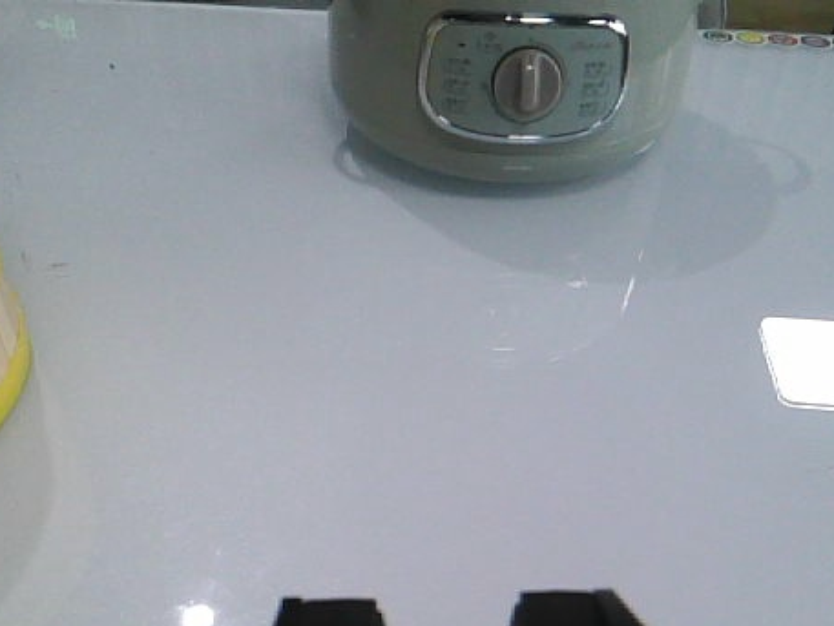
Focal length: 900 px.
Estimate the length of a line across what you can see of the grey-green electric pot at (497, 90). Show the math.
True size ≈ 22.0 cm
Edges: (338, 91), (681, 91)
Size in pixels = 681 - 338 = 343 px
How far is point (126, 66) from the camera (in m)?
0.709
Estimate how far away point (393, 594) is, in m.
0.364
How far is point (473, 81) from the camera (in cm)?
51.9
